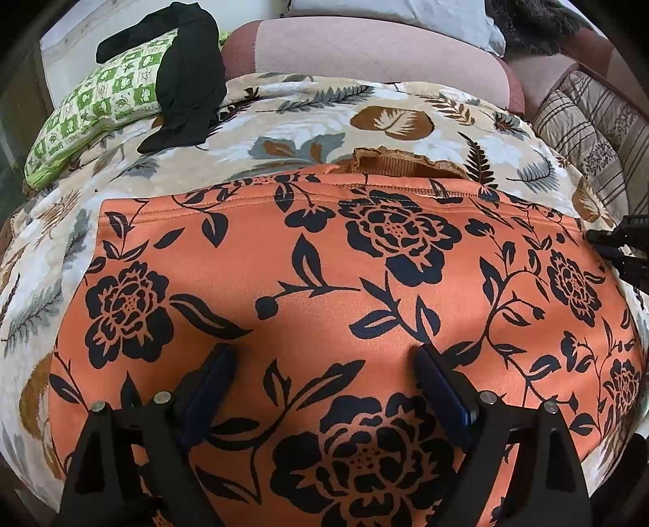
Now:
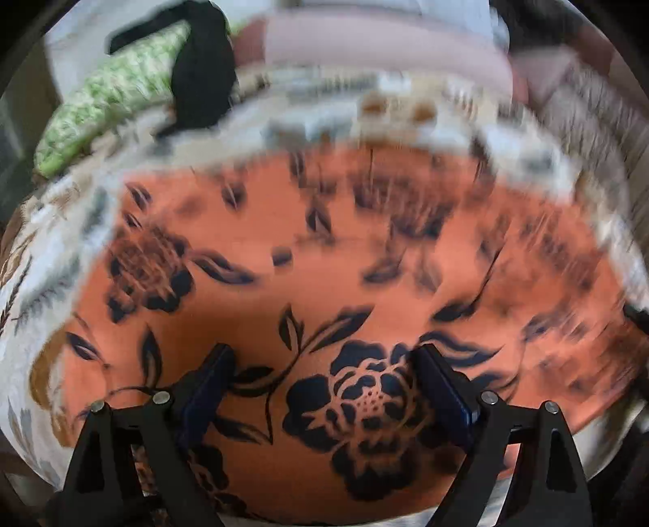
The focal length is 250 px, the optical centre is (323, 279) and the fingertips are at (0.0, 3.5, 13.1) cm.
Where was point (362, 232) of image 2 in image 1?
[354, 276]
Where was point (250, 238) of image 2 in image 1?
[232, 281]
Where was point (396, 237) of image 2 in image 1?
[392, 280]
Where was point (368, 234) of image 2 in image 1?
[360, 277]
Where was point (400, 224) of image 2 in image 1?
[396, 263]
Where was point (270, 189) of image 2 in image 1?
[254, 224]
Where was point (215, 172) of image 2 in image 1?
[197, 201]
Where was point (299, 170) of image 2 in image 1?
[286, 204]
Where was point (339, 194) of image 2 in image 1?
[329, 232]
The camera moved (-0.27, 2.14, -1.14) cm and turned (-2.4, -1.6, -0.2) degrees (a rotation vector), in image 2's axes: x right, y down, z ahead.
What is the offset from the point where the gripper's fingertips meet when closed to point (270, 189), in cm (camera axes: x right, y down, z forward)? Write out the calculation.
Same point in image 1: (254, 224)
Lens distortion: too large to triangulate
Estimated depth ≈ 15.8 cm
Right of the camera ≈ -3.6 cm
Down from the camera ≈ -6.1 cm
From the fingertips = (right, down, depth) − fingertips = (-3.6, -6.1, 15.8) − (0.0, 3.5, 13.1) = (-3.6, -9.6, 2.7) cm
Between the fingers? no
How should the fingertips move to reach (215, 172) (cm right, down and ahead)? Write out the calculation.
Same point in image 1: (197, 201)
Lens distortion: too large to triangulate
Estimated depth ≈ 17.1 cm
Right of the camera ≈ -8.5 cm
Down from the camera ≈ -8.4 cm
From the fingertips = (right, down, depth) − fingertips = (-8.5, -8.4, 17.1) − (0.0, 3.5, 13.1) = (-8.5, -11.9, 4.0) cm
Between the fingers? no
